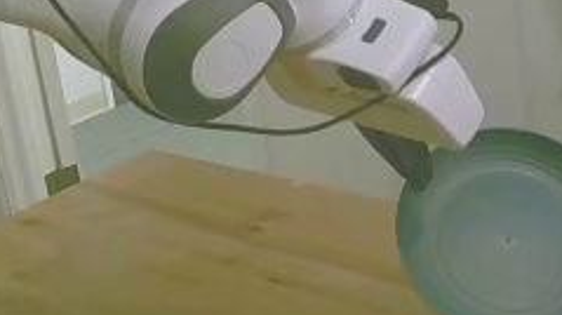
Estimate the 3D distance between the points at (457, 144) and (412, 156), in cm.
10.3
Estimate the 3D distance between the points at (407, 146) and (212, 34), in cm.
24.9
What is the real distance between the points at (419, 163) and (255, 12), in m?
0.26
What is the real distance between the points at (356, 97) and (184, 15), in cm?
18.9
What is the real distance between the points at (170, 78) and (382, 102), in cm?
18.6
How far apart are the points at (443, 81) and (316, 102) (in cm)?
14.5
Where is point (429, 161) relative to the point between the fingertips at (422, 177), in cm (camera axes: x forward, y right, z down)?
-1.6, 0.4, -1.6
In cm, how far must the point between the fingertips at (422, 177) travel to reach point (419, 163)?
3.3
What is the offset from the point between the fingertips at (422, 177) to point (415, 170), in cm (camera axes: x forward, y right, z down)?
-3.1, -1.0, -1.0
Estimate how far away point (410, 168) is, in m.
0.77
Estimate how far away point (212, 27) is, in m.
0.57
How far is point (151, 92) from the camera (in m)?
0.58
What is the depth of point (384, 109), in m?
0.69
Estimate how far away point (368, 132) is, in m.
0.76
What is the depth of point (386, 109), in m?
0.69
